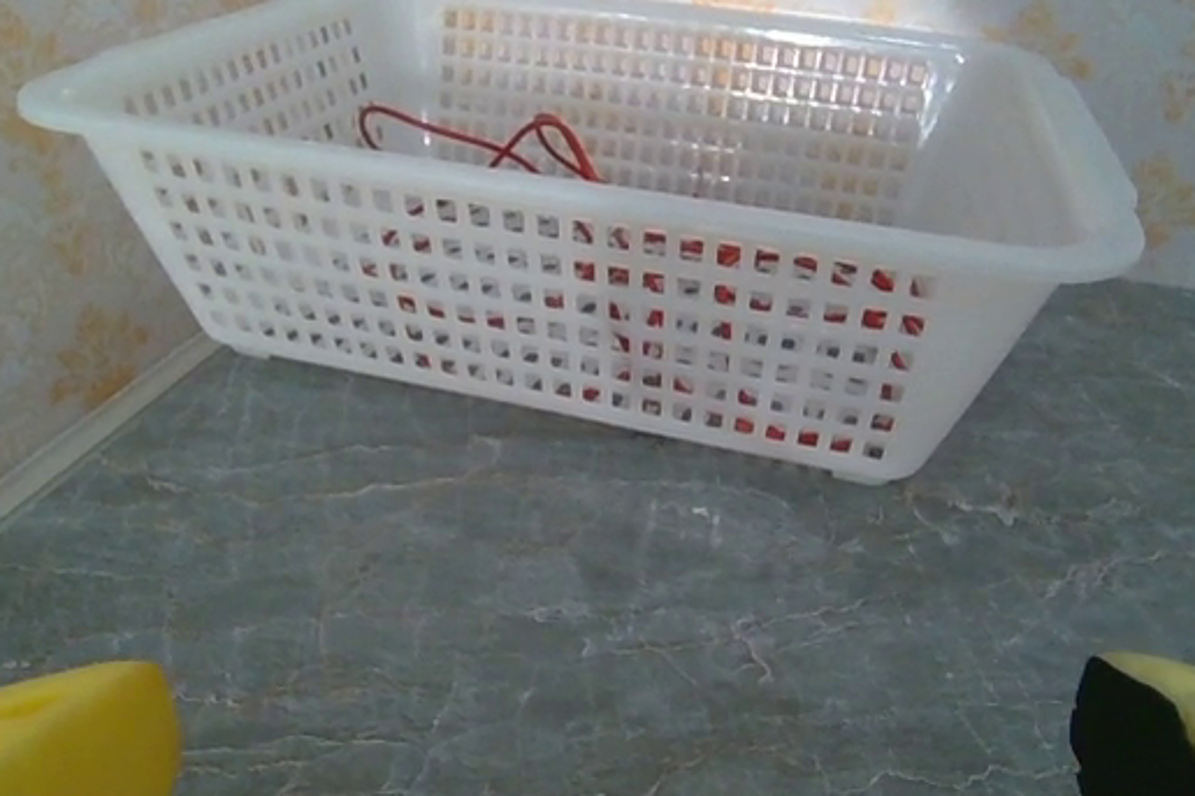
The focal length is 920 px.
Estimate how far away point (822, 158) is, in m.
0.457
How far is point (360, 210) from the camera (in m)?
0.270
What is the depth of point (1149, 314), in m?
0.431
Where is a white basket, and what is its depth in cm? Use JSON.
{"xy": [887, 286], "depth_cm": 23.9}
